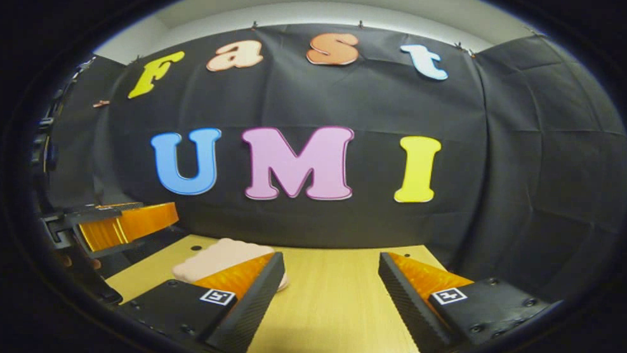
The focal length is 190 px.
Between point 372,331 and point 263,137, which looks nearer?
point 372,331

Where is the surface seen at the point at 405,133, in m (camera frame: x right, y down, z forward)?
(0.323, -0.183, 0.610)

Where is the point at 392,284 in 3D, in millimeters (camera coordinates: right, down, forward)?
(50, 78, 97)

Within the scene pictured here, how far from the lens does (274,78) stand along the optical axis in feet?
1.879

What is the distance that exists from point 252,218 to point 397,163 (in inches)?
22.67

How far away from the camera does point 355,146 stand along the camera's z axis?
0.624 metres

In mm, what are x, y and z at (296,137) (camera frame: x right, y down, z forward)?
(-56, -145, 618)

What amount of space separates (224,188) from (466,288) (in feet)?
2.374

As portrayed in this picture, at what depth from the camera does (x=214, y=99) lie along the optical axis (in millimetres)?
585

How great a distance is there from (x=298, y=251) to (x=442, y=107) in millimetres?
867

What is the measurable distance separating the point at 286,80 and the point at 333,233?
660 mm

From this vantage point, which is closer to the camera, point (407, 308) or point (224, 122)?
point (407, 308)

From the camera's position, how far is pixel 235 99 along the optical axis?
587mm

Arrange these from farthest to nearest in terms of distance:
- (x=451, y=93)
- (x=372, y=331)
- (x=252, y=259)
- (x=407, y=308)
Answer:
(x=451, y=93) → (x=372, y=331) → (x=252, y=259) → (x=407, y=308)

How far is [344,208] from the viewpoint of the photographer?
674 mm

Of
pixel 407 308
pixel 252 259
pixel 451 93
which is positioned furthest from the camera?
pixel 451 93

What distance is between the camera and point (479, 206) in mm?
637

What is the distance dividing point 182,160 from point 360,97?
2.345ft

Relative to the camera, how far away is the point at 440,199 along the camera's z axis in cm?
66.0

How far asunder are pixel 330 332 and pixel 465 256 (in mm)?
841

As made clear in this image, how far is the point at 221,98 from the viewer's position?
1.926 ft

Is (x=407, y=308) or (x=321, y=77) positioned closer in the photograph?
(x=407, y=308)

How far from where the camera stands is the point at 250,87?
57.8cm
